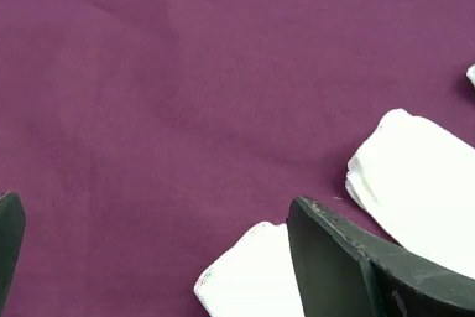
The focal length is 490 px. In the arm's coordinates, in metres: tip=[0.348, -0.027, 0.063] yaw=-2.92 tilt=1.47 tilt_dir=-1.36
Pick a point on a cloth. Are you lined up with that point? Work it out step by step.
Cloth: pixel (449, 206)
Going straight down, the gripper lands at: (153, 263)
Error right in the image ≈ 0.118 m
Error up in the image ≈ 0.020 m
Image right, in the arm's axes = (cos(yaw), sin(yaw)) = (cos(-2.92), sin(-2.92)) = (-0.976, -0.220)
Image up, in the arm's axes = (-sin(yaw), cos(yaw)) = (0.220, -0.976)
Move = error right · image right + error up · image up = 0.118 · (-0.976, -0.220) + 0.020 · (0.220, -0.976) = (-0.111, -0.045) m
Target = tip + move = (0.348, -0.027) + (-0.111, -0.045) = (0.237, -0.072) m
Length of the move = √((-0.111)² + (-0.045)²) = 0.120 m
Lined up (within 0.02 m)? 0.120 ≥ 0.02, so no
